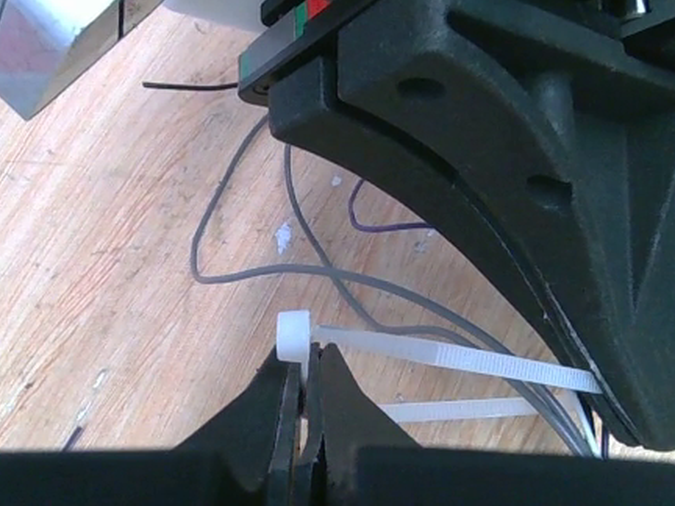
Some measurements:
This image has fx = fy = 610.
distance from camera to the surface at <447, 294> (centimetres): 23.6
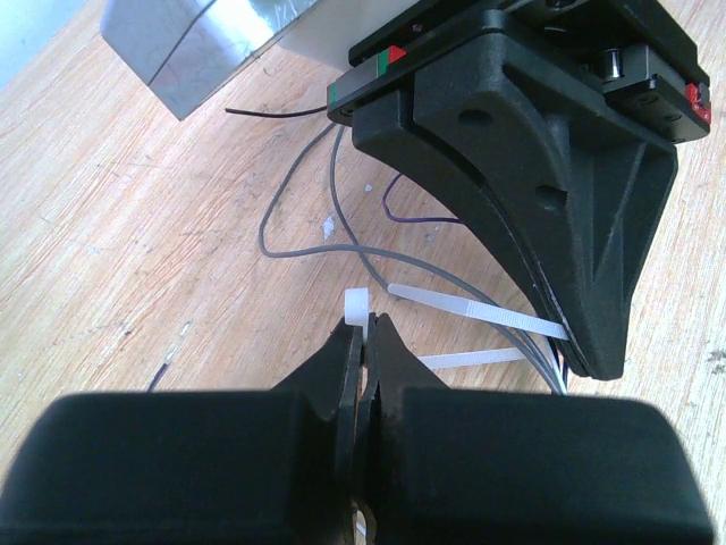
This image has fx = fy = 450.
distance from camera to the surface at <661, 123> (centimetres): 12.1
